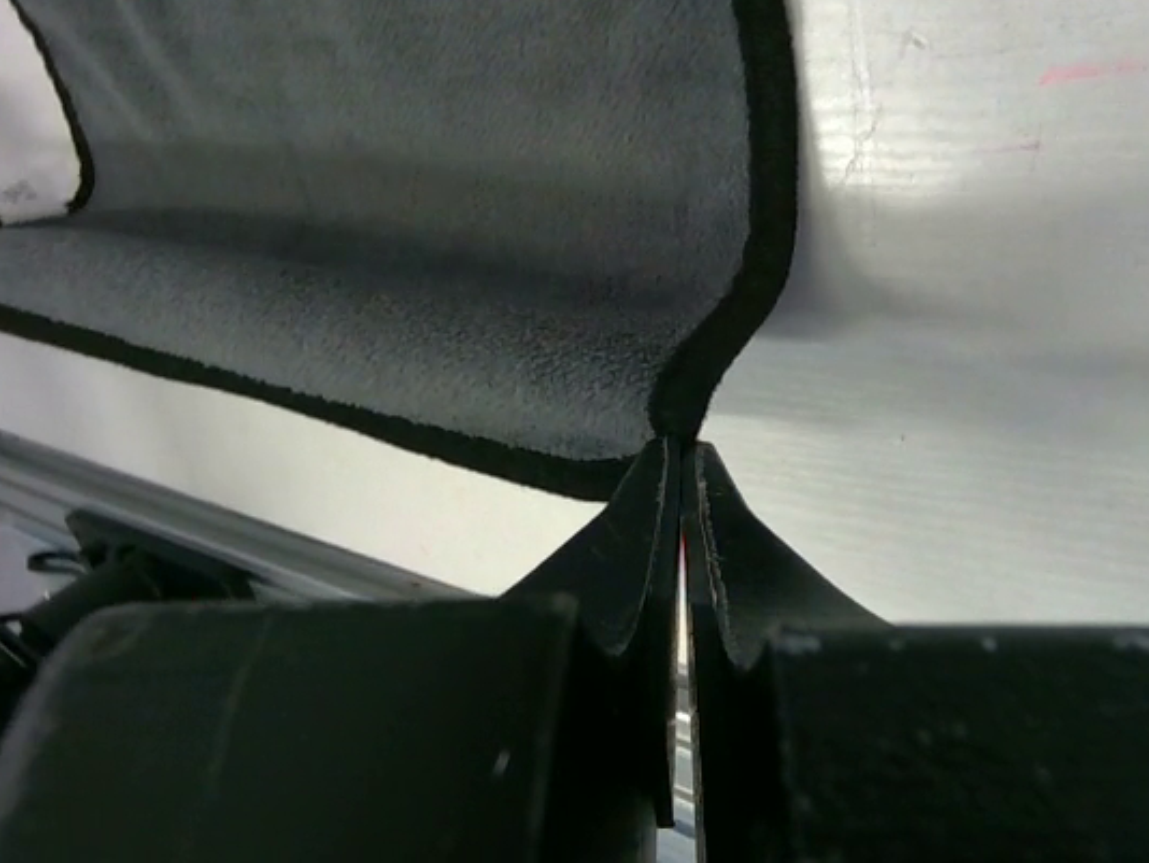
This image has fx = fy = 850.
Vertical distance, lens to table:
150 millimetres
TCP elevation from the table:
50 millimetres
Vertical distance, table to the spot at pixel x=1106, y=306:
0 millimetres
